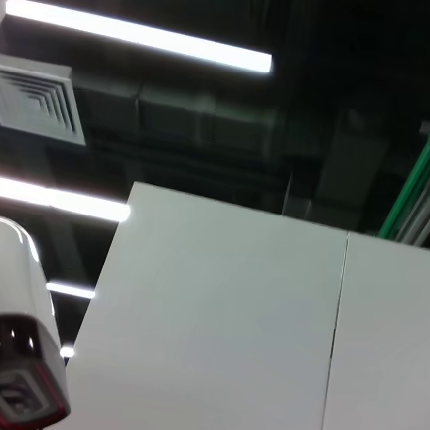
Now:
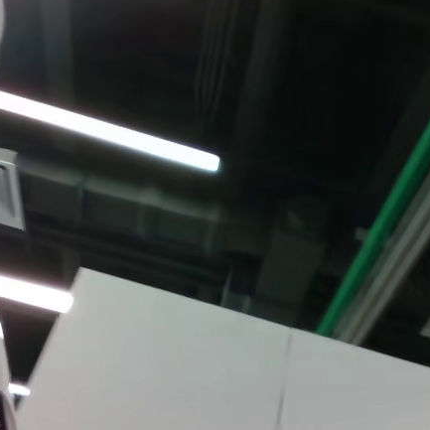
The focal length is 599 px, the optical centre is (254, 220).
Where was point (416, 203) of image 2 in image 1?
out of view
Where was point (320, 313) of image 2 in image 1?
[384, 213]
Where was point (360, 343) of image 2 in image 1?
[424, 242]
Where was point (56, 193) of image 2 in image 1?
[113, 106]
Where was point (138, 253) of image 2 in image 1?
[198, 163]
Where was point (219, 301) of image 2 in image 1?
[281, 206]
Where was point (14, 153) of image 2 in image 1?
[69, 69]
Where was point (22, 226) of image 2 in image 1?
[84, 142]
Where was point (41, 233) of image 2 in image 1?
[103, 148]
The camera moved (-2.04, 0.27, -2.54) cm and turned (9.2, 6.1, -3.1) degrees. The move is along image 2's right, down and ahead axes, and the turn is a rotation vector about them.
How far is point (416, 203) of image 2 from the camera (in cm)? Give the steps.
Same point in image 1: out of view, so can't triangulate
Depth by eye: about 254.1 cm
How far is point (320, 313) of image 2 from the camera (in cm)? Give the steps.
Same point in image 1: (384, 213)
Lens distortion: small
Without the rotation = (384, 213) rotated by (-9.2, -6.1, 3.1) degrees = (317, 315)
Shift in x = 317 - 320 = -3 px, too small to triangulate
Depth by eye: about 349.2 cm
